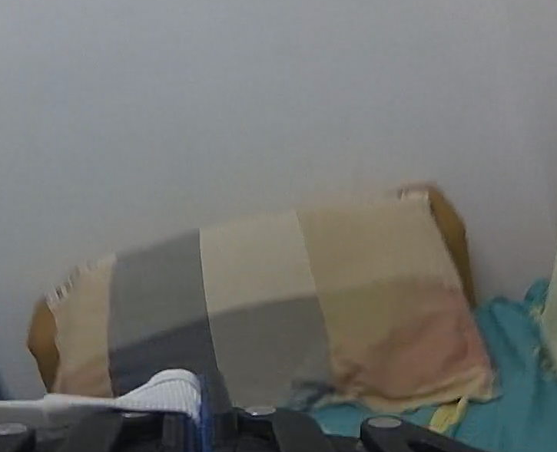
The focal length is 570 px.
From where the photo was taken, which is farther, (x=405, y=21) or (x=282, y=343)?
(x=405, y=21)

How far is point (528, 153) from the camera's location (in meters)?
1.162

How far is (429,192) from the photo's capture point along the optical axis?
1.090 meters

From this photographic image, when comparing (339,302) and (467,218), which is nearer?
(339,302)

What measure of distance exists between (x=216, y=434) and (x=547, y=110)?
3.857 feet

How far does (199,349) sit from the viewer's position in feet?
2.836

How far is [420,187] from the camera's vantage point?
1118 millimetres

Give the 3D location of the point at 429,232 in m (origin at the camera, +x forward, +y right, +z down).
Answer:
(0.989, 0.269, 0.009)

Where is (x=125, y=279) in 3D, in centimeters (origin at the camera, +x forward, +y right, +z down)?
(96.8, -26.5, 9.3)

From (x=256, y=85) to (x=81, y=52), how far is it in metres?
0.358

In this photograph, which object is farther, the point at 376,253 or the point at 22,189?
the point at 22,189

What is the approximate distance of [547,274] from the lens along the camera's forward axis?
119.8 centimetres

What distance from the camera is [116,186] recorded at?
1.109m

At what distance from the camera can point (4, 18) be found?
1.032m

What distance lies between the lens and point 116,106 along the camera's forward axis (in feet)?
3.551

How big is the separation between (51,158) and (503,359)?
91.6 centimetres

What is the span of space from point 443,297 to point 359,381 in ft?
0.651

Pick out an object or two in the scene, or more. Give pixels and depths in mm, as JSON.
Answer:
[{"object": "teal sheet", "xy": [533, 411], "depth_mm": 632}]
